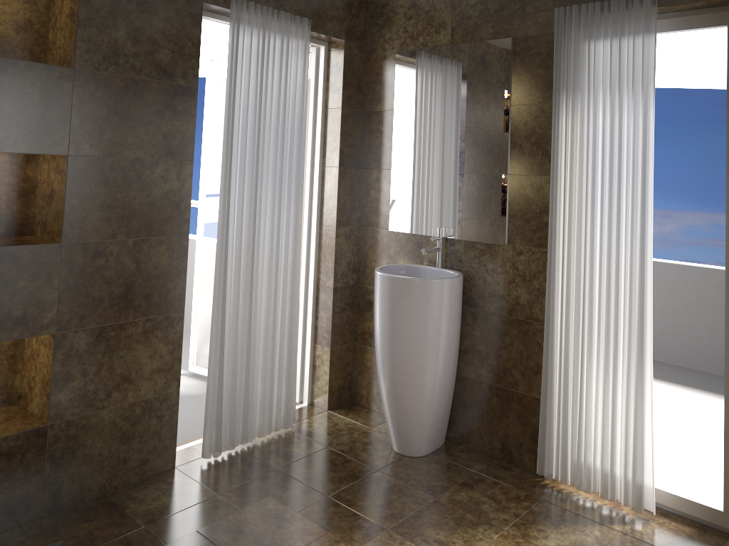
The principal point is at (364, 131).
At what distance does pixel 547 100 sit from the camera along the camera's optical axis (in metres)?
3.05

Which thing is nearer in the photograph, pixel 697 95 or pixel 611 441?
pixel 611 441

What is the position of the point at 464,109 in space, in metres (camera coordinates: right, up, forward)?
(0.55, 0.12, 3.36)

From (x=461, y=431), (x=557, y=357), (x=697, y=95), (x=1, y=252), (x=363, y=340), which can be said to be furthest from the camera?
(x=697, y=95)

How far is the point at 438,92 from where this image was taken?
11.4 feet

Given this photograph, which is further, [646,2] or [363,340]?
[363,340]

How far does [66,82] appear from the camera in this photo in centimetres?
250

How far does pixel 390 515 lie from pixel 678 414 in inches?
89.6

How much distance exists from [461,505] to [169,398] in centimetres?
138

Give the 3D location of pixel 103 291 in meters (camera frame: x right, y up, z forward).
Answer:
(-1.11, -0.68, 2.61)

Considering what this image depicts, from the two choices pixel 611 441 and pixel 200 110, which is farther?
pixel 200 110

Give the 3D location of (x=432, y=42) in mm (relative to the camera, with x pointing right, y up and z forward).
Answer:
(392, 516, 3546)

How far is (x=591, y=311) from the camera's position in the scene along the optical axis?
2.79 metres

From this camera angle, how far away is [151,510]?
8.19 ft

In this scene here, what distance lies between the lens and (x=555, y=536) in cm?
244

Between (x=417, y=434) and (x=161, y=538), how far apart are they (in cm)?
125

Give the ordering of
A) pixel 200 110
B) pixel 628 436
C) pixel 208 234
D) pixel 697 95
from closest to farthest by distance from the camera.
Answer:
pixel 628 436
pixel 208 234
pixel 697 95
pixel 200 110

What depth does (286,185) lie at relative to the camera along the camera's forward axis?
3352 millimetres

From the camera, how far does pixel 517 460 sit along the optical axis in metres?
3.02

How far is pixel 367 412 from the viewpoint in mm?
3598

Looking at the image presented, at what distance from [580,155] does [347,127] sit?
142 centimetres

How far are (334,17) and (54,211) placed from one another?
6.14ft

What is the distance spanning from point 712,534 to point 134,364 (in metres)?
2.51
